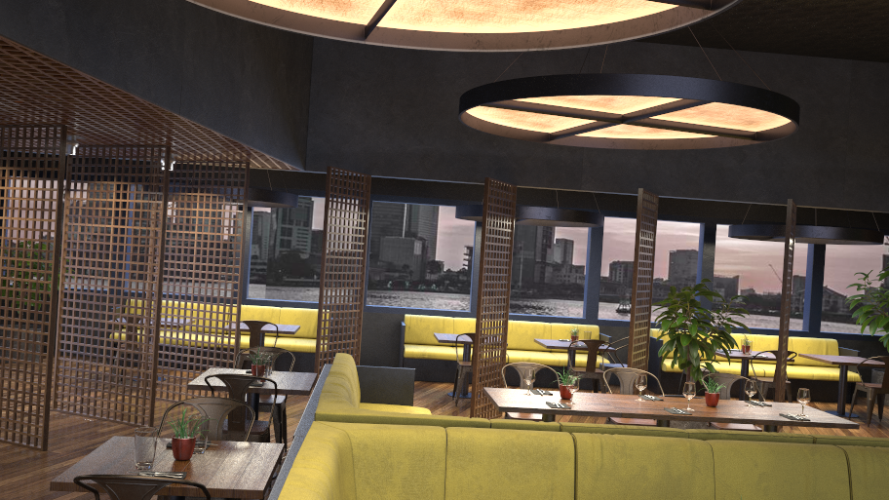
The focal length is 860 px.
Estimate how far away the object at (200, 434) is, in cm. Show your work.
Opposite edges: (201, 415), (199, 453)
Actual size ≈ 19.2 cm
Size in the image = √((201 − 199)² + (453 − 415)²) = 38 px
Distance from the camera = focal length × actual size ÷ size in the image = 860 × 19.2 ÷ 38 = 434.5 cm
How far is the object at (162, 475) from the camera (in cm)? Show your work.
Opposite edges: (138, 474), (185, 475)
Actual size ≈ 20.8 cm
Size in the image = √((185 − 138)² + (475 − 474)²) = 47 px
Distance from the camera = focal length × actual size ÷ size in the image = 860 × 20.8 ÷ 47 = 380.6 cm
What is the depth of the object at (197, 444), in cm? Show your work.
Opposite edges: (165, 443), (221, 444)
Actual size ≈ 28.7 cm
Size in the image = √((221 − 165)² + (444 − 443)²) = 56 px
Distance from the camera = focal length × actual size ÷ size in the image = 860 × 28.7 ÷ 56 = 440.8 cm
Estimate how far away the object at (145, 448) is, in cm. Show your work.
Opposite edges: (145, 426), (145, 469)
Actual size ≈ 19.7 cm
Size in the image = 469 − 426 = 43 px
Distance from the camera = focal length × actual size ÷ size in the image = 860 × 19.7 ÷ 43 = 394.0 cm
